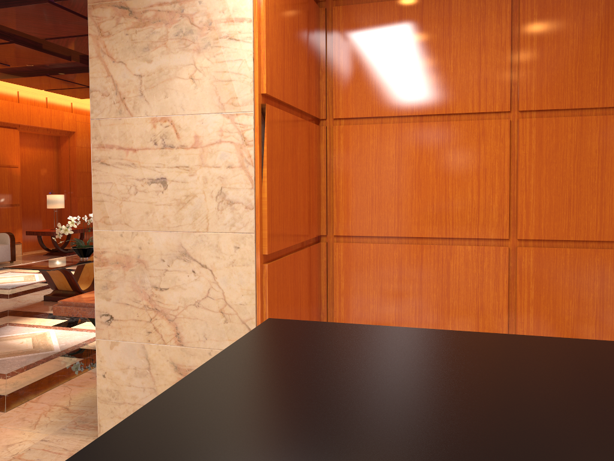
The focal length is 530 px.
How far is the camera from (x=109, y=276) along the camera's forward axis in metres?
2.87

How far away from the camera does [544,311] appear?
331 cm

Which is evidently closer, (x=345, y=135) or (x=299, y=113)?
(x=299, y=113)

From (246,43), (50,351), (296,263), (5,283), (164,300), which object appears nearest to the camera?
(246,43)

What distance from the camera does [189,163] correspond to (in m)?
2.70

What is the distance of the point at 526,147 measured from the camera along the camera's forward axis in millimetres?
3301

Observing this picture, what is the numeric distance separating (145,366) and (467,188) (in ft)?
7.23

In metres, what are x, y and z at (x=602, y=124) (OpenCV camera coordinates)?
(1.77, -0.51, 3.18)

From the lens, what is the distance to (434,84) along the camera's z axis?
135 inches

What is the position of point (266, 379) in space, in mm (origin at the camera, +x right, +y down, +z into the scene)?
(-60, 251, 787)

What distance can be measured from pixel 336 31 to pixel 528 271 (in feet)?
6.57

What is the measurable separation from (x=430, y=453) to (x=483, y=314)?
10.0 ft

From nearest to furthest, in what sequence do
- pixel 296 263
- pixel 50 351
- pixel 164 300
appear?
pixel 164 300
pixel 296 263
pixel 50 351

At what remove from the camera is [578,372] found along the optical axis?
806 millimetres

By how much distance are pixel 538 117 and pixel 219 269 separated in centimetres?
216

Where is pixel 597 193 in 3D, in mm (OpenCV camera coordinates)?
(1750, -94, 3201)

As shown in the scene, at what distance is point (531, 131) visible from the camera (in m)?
3.29

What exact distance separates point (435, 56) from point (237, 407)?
3143 mm

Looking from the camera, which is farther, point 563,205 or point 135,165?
point 563,205

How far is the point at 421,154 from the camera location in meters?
3.48

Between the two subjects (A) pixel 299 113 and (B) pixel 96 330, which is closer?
(B) pixel 96 330

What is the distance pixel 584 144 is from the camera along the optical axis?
3211mm

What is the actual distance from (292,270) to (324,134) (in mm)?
1064
